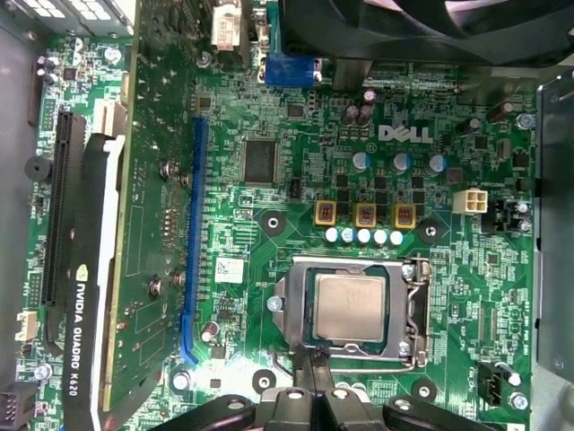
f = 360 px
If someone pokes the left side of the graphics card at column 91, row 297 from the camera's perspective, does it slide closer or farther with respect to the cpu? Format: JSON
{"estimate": "closer"}

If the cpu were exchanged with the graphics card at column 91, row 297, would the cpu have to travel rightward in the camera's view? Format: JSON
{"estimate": "no"}

